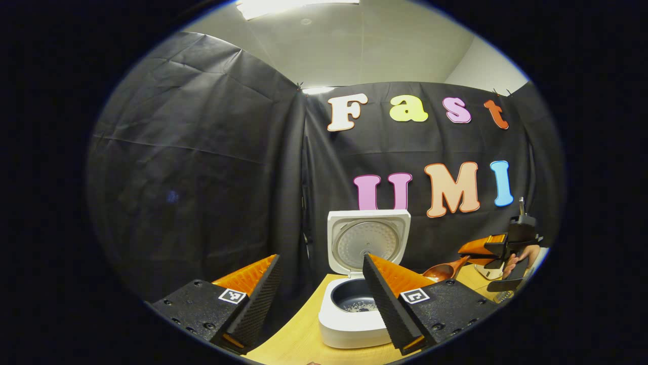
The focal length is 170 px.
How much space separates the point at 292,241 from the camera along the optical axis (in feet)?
2.529

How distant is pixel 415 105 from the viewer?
0.719 metres

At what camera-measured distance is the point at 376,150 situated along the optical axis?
80.7 cm

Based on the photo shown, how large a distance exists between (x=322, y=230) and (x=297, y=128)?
0.685 meters

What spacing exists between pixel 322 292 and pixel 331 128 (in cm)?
99.1

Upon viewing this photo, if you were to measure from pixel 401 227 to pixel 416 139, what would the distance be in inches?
22.49

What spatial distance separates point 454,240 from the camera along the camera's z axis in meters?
0.544

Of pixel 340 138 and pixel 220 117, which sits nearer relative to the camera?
pixel 220 117

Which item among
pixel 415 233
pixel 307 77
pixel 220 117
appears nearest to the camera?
pixel 220 117

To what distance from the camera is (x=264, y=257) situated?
59.3 centimetres

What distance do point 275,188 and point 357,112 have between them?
694mm

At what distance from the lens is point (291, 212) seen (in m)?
0.793

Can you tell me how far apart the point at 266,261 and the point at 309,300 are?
0.508 meters

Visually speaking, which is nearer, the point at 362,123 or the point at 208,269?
the point at 208,269

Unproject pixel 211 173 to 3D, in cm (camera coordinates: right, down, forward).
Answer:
(-34.4, -3.4, 41.3)

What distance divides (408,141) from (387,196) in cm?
34.7

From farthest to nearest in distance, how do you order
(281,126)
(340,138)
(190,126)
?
(340,138), (281,126), (190,126)

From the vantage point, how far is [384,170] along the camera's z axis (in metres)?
0.773

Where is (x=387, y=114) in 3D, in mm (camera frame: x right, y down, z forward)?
(369, -445, 797)

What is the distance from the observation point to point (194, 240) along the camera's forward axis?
0.325 metres

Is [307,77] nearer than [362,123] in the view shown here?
No

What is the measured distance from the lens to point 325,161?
92.2 centimetres

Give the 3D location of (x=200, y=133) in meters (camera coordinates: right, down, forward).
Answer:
(-0.373, -0.174, 0.367)
